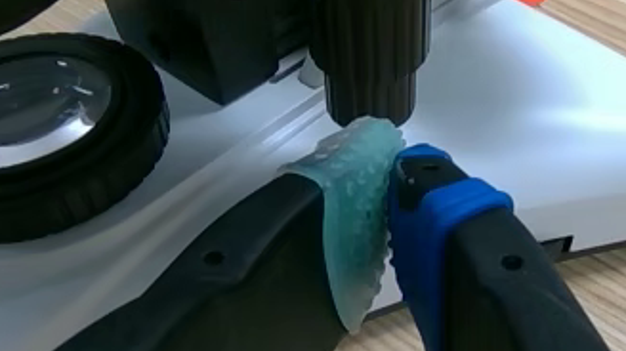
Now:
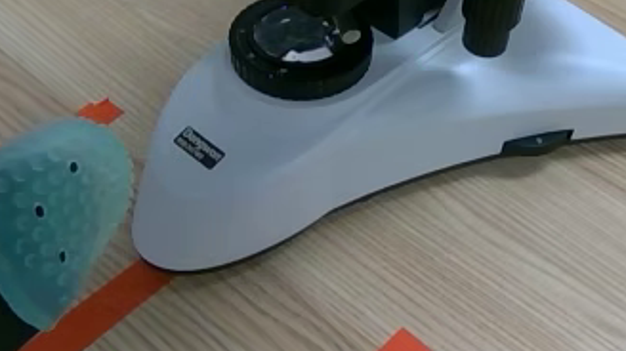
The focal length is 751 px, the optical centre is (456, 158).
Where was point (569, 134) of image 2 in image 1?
[567, 243]
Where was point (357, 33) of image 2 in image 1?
[137, 101]
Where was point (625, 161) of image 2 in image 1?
out of view
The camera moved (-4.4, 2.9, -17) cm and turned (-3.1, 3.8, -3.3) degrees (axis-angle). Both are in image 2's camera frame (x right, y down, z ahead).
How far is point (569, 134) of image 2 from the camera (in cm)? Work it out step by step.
Same point in image 1: (567, 243)
Lens distortion: small
With the camera's turn undone = (567, 243) rotated by (3.1, -3.8, 3.3) degrees = (512, 206)
Disparity in y = 206 − 134 = 72 px
Pixels from centre = 206 − 158 = 48 px
Depth = (focal length × move down − pixels from centre × move ahead) ÷ disparity = (751 × 2.9 − 48 × (-17)) ÷ 72 = (2177.9 − (-816)) ÷ 72 = 2993.9 ÷ 72 = 41.6 cm
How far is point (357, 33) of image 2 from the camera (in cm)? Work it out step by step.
Same point in image 1: (137, 101)
Lens distortion: small
With the camera's turn undone = (137, 101) rotated by (3.1, -3.8, 3.3) degrees = (79, 37)
Disparity in x = 79 − 357 = -278 px
Pixels from centre = 79 − 456 = -377 px
Depth = (focal length × move right − pixels from centre × move ahead) ÷ disparity = (751 × (-4.4) − (-377) × (-17)) ÷ (-278) = (-3304.4 − 6409) ÷ (-278) = -9713.4 ÷ (-278) = 34.9 cm
